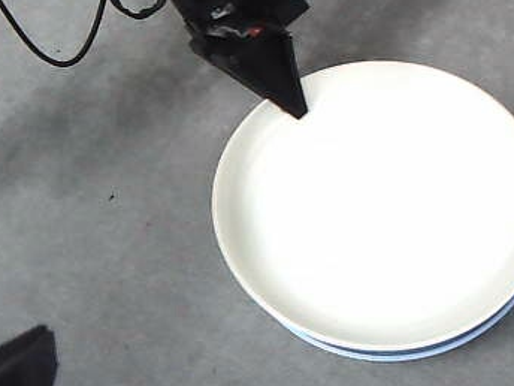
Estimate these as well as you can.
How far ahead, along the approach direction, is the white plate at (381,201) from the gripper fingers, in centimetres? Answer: About 31.2 centimetres.
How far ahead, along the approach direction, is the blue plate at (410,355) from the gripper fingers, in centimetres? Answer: About 22.7 centimetres.
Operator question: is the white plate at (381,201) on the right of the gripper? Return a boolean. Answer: true
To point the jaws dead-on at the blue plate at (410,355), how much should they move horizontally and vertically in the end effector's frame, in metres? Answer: You'd move 0.063 metres right and 0.164 metres down.
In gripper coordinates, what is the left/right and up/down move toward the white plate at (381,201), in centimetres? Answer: Shift 5.3 centimetres right and 10.2 centimetres down.
